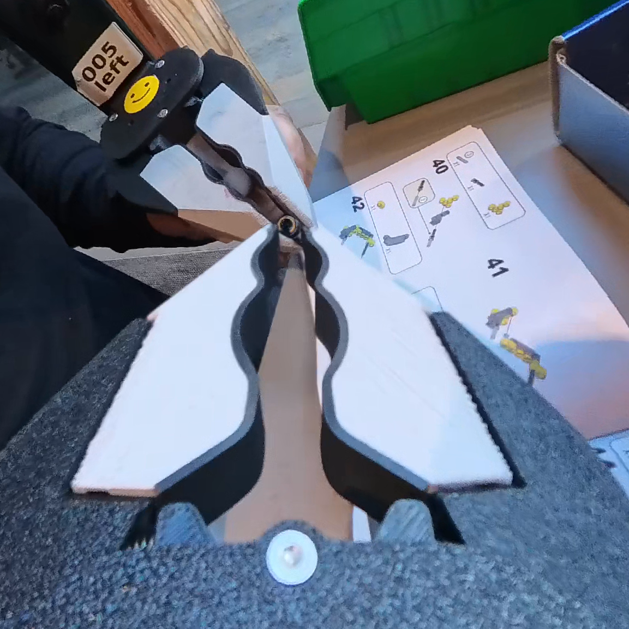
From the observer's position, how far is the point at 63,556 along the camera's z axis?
0.057m

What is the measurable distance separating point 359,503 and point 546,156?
0.229 m

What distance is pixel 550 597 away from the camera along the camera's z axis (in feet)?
0.174

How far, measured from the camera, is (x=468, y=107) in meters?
0.274

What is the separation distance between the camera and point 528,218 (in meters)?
0.210

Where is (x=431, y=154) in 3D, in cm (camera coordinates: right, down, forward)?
(7.2, -10.2, 26.8)

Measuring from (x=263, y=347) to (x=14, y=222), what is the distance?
0.188 metres

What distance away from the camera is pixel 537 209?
0.693 ft

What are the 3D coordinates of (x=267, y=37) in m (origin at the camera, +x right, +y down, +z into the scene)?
(-0.230, -1.357, 1.997)

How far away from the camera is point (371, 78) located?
10.67 inches

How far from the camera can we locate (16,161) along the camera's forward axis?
357mm

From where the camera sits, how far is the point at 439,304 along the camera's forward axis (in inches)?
8.21

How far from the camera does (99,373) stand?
0.081m

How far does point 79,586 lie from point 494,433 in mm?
61

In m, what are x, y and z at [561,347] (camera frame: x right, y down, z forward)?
(0.093, 0.010, 0.174)

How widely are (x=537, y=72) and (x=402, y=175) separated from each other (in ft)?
0.338
